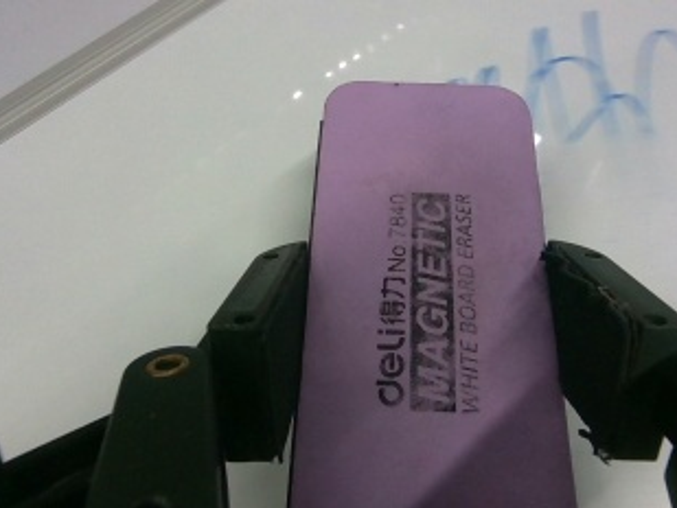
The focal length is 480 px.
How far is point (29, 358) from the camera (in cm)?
13.7
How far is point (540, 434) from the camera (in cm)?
7.8
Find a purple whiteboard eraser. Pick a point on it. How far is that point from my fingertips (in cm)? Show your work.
Where the fingertips would meet: at (421, 294), depth ≈ 11.4 cm
Purple whiteboard eraser: at (430, 434), depth ≈ 7.7 cm
Forward = object depth - fingertip depth = 7.7 - 11.4 = -3.7 cm
Right of the fingertips ≈ -0.2 cm
Down from the fingertips ≈ 2.0 cm
Straight-line distance = sqrt(forward^2 + right^2 + down^2) = sqrt((-3.7)^2 + (-0.2)^2 + 2.0^2) = 4.2 cm
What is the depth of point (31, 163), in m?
0.163
